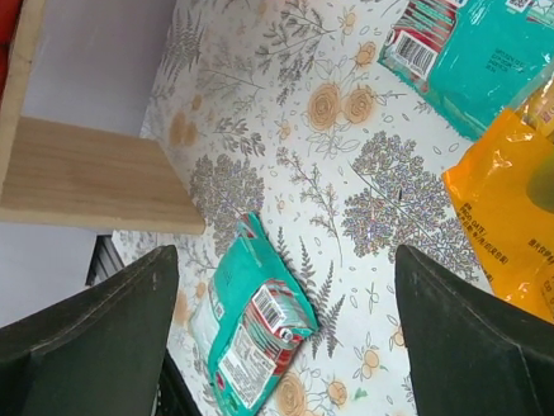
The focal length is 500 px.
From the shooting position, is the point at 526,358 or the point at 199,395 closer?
the point at 526,358

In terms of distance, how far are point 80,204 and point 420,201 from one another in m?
0.327

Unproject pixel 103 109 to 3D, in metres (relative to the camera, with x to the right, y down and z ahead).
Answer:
(-0.248, -0.140, 0.710)

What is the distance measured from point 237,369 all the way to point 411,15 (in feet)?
1.034

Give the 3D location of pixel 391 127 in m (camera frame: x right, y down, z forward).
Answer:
(0.080, -0.057, 0.346)

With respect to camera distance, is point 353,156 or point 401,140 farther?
point 353,156

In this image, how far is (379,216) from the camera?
0.348 m

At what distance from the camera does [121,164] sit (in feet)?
1.922

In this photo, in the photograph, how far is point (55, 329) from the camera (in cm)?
8.5

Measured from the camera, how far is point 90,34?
66.0cm

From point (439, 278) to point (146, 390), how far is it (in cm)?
7.2

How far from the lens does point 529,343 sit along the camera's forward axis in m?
0.076

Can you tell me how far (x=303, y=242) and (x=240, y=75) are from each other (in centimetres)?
20.8

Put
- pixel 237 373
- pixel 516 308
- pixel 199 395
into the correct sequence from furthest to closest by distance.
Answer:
pixel 199 395, pixel 237 373, pixel 516 308

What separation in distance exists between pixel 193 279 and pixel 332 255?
0.746 ft

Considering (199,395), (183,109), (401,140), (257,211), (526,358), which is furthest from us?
(183,109)

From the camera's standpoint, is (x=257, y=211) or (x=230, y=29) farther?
(x=230, y=29)

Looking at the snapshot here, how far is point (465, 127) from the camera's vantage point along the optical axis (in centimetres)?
28.4

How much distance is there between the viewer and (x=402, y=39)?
0.311 metres

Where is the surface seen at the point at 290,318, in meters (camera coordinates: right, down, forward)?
(0.011, 0.085, 0.385)

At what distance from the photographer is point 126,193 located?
53.9 centimetres

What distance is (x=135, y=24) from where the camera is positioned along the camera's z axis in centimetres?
68.1

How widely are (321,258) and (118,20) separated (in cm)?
47.2
